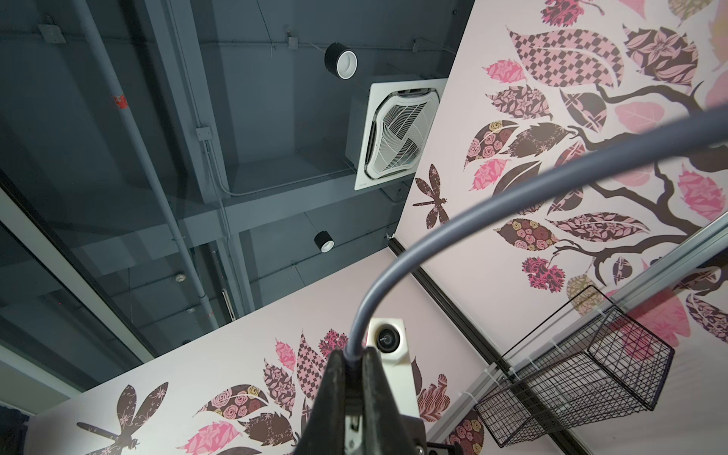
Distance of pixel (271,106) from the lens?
Maybe 2.467 meters.

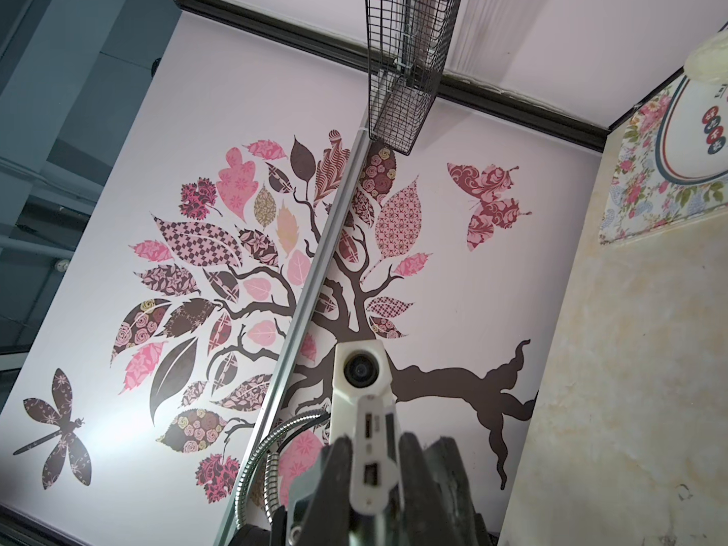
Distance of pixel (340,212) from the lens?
Maybe 0.678 meters.

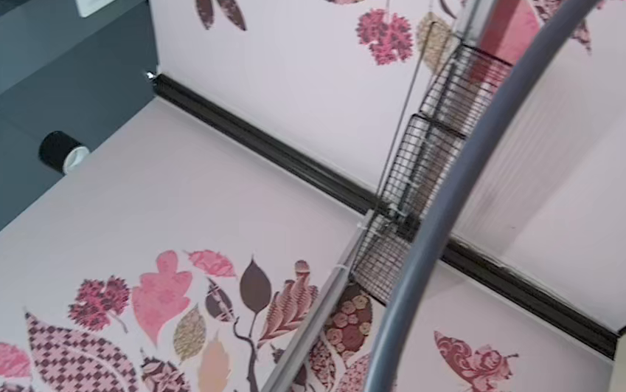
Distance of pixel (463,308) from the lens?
Maybe 0.824 meters.

